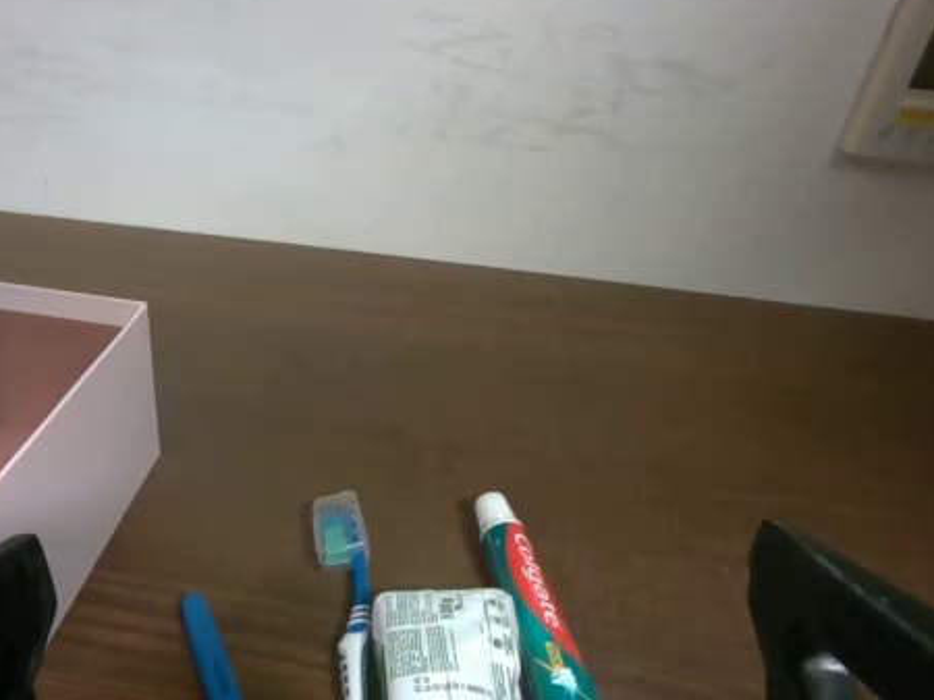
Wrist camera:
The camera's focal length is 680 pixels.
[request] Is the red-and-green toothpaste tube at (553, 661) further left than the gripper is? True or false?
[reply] false
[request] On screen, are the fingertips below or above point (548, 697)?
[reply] above
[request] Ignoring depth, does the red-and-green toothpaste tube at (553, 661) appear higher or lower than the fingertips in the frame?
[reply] lower
